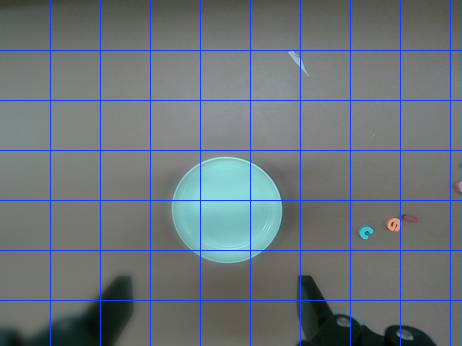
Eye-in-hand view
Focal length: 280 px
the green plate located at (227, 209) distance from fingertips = 357 mm
